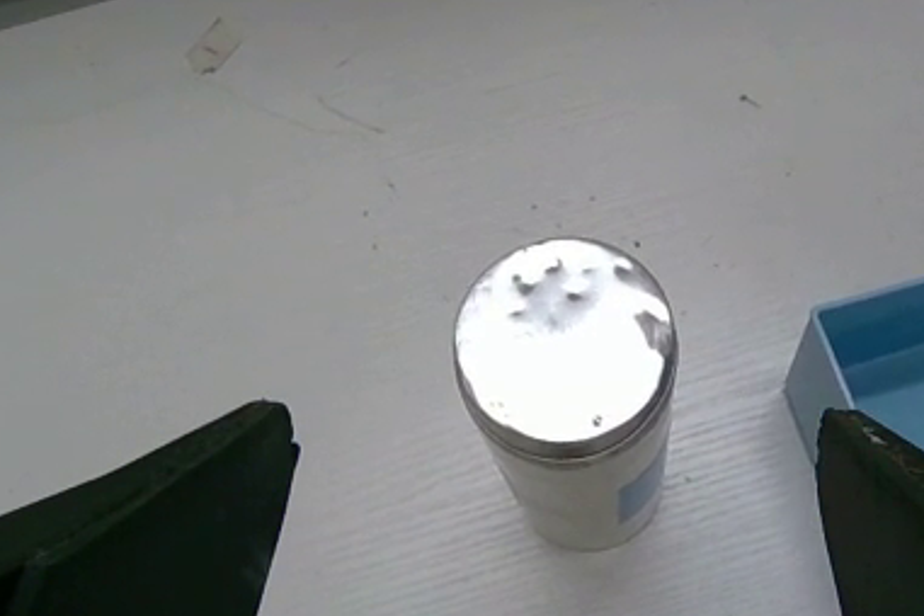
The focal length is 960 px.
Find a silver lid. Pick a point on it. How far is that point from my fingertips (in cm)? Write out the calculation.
Where the fingertips would meet: pixel (548, 429), depth ≈ 14.9 cm
Silver lid: pixel (566, 335), depth ≈ 24.3 cm
Forward = object depth − fingertip depth = 24.3 − 14.9 = 9.4 cm
Right of the fingertips ≈ 0.1 cm
Down from the fingertips ≈ -1.3 cm
Straight-line distance = √(forward² + right² + down²) = √(9.4² + 0.1² + (-1.3)²) = 9.5 cm
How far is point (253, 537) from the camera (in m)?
0.135
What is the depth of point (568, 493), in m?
0.276
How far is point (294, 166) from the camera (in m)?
0.445
